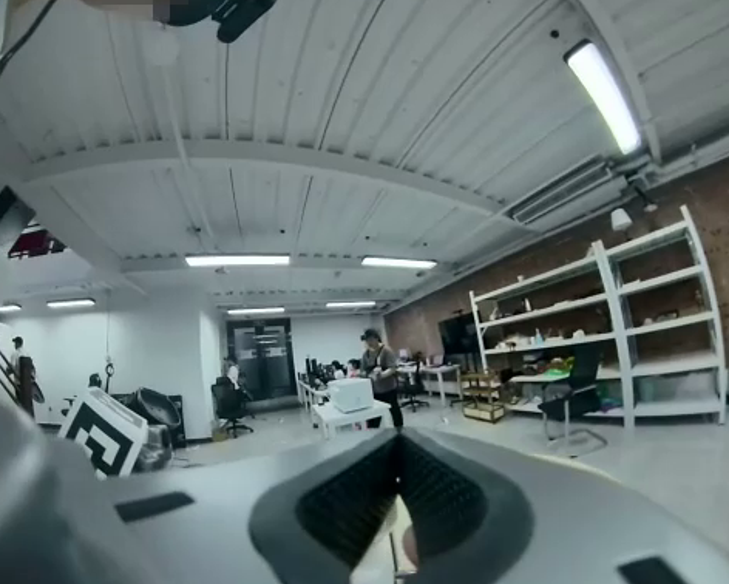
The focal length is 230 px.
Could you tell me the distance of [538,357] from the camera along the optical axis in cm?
255.2

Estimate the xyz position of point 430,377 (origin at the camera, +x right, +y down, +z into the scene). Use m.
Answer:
(1.515, 2.018, 5.063)

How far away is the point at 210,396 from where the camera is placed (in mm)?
3757

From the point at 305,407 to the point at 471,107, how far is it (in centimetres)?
604.9

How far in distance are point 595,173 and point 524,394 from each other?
2979 millimetres

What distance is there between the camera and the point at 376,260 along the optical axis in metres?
3.083

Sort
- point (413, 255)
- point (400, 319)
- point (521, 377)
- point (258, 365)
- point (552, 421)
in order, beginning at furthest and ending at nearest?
point (400, 319) → point (258, 365) → point (413, 255) → point (521, 377) → point (552, 421)

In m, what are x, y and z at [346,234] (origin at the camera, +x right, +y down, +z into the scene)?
(-0.245, -0.775, 3.106)

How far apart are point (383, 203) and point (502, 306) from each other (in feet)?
8.259

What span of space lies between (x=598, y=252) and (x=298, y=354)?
563.1cm

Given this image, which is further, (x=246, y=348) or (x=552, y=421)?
(x=246, y=348)

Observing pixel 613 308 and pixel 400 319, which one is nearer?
pixel 613 308

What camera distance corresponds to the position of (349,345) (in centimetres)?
558.4

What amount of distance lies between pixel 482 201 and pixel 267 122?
7.542 ft

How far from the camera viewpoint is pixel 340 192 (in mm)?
2306

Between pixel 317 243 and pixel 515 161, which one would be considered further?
pixel 317 243

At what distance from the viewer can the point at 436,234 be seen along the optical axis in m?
3.322

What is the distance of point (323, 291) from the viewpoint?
5.235 meters

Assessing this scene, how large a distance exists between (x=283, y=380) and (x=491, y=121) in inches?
232.17

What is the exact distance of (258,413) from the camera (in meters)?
4.958

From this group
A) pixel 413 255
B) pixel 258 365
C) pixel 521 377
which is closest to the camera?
pixel 521 377

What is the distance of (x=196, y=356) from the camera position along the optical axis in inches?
142.41

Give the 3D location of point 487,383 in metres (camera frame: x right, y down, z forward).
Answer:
(1.792, 1.355, 2.956)
